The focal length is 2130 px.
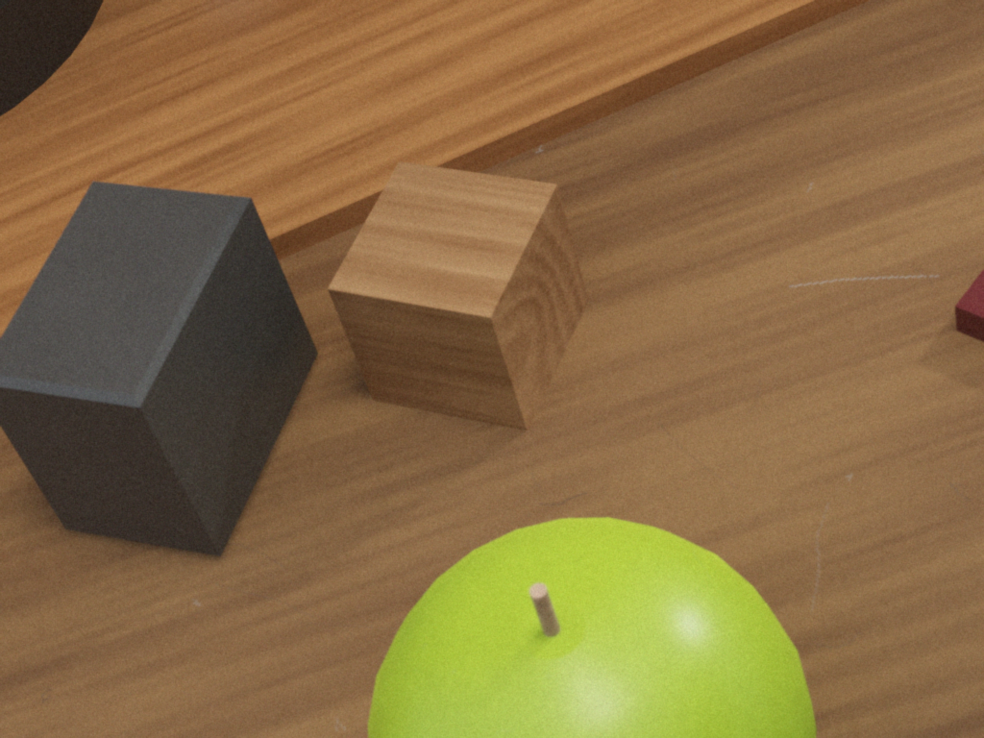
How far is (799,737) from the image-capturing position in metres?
0.310

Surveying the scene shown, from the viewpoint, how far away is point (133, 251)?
15.46 inches

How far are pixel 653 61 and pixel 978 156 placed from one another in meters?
0.073

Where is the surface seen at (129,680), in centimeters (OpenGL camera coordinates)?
(-6.7, -5.7, -39.2)

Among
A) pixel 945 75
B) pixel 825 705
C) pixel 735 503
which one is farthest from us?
pixel 945 75

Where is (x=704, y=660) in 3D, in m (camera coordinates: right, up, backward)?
(0.030, -0.041, -0.301)

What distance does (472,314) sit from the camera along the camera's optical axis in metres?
0.385

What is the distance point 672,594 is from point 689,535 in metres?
0.079

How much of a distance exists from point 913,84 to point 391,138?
0.111m

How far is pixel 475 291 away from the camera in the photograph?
0.389 m

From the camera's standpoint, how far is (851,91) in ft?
1.472

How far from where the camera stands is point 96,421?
37.8 cm

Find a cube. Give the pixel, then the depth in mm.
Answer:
[461, 293], 389 mm

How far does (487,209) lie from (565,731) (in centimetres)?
13.4

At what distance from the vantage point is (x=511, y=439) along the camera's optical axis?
409 mm

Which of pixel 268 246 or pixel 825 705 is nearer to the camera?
pixel 825 705

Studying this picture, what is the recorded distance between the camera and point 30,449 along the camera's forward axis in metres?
0.395

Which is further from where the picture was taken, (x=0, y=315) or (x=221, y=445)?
(x=0, y=315)
